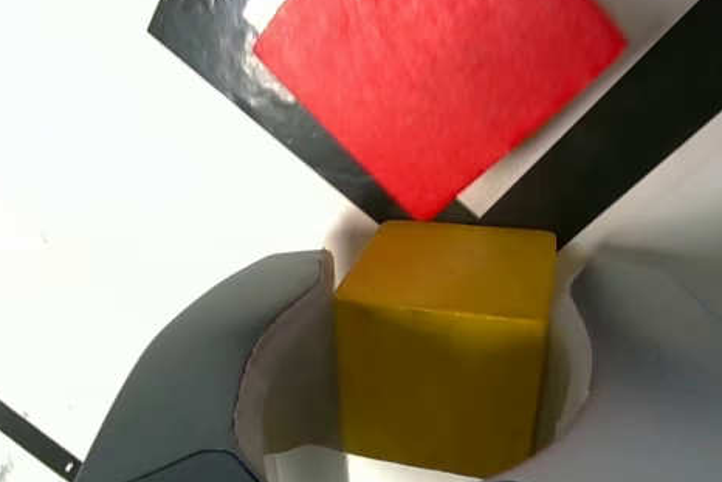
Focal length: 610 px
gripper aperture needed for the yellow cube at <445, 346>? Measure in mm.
37 mm
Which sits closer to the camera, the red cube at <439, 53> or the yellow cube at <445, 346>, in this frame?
The red cube
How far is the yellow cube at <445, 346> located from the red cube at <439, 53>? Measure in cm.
4.8 cm
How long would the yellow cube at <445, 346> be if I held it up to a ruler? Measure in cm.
5.4 cm
